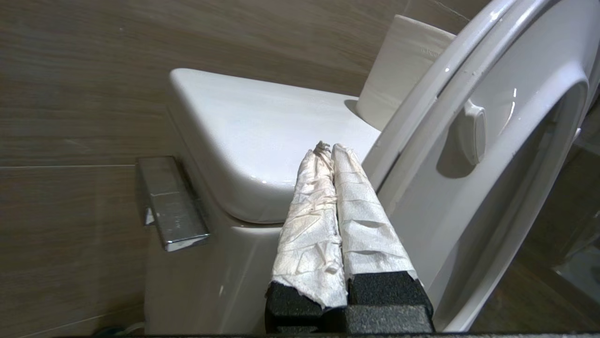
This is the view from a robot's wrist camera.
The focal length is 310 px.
<question>In terms of distance from the camera, by what margin does the surface at (372, 51) exceed the surface at (95, 205) (m)? Return JSON.</question>
<answer>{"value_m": 0.122}</answer>
<question>In terms of distance from the camera, by what margin does the surface at (47, 266) exceed the surface at (135, 39) (m)? Return JSON.</question>
<answer>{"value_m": 0.085}</answer>
<question>In terms of distance from the camera, by what margin does the surface at (243, 24) exceed the surface at (199, 109) (m)? Return JSON.</question>
<answer>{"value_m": 0.158}</answer>
<question>Work out how far the surface at (199, 109) is from the surface at (106, 164). Answer in m. Return JSON.</question>
<answer>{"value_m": 0.231}</answer>
<question>How far does the camera sit from the surface at (106, 164) (m)? Return JSON.</question>
<answer>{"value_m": 0.375}</answer>
<question>How much distance lies between the surface at (95, 205) and the surface at (372, 51), point to point (m)? Return JSON.</question>
<answer>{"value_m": 0.480}</answer>
